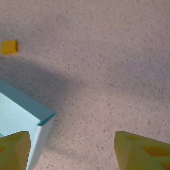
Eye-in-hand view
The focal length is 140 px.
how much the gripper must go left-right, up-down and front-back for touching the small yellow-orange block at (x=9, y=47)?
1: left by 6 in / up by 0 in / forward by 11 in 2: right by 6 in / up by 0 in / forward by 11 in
1
